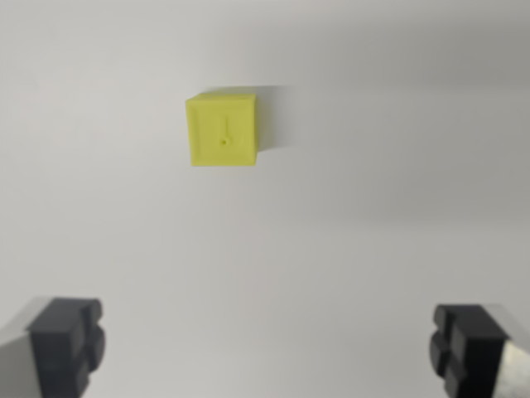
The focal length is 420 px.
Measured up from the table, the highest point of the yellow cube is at 0.052 metres.
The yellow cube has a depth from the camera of 0.339 metres.
